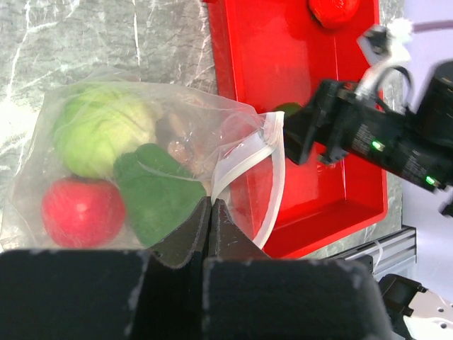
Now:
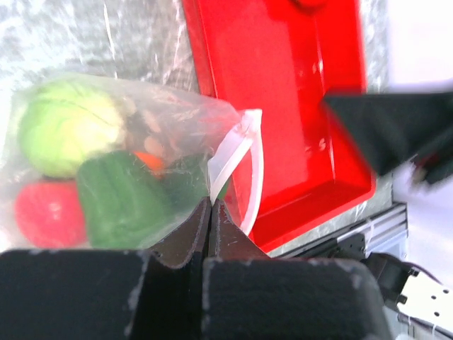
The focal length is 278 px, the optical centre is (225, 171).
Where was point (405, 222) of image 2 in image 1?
[414, 247]
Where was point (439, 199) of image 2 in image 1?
[450, 226]
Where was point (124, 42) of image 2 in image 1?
[150, 50]
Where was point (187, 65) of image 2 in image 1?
[208, 76]
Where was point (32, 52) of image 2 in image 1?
[62, 54]
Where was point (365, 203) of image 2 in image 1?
[374, 225]
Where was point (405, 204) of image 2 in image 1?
[414, 229]
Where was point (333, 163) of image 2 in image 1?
[344, 182]
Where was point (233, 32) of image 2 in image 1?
[255, 47]
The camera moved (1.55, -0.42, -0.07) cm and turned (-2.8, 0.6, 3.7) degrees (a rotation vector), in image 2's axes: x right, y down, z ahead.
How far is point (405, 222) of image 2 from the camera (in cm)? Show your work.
In image 1: (414, 247)
Lens distortion: small
Corrected for the turn = (414, 247) rotated by (2.8, -0.6, -3.7) degrees = (412, 220)
Disparity in x = 412 − 405 = 7 px, too small to triangulate
Estimated depth ≈ 71.3 cm
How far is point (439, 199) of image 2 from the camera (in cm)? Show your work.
In image 1: (450, 226)
Lens distortion: small
Corrected for the turn = (450, 226) rotated by (2.8, -0.6, -3.7) degrees = (446, 197)
Disparity in x = 446 − 439 = 7 px, too small to triangulate
Estimated depth ≈ 63.8 cm
